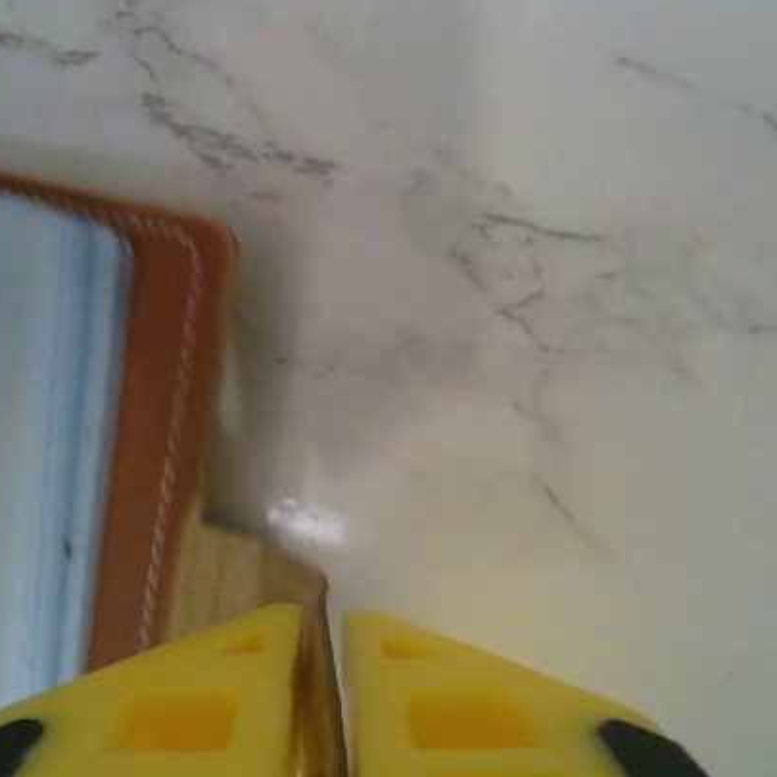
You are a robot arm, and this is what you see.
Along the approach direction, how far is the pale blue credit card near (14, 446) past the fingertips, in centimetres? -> roughly 2.5 cm
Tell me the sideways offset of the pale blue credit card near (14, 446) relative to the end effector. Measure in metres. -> 0.046 m to the left
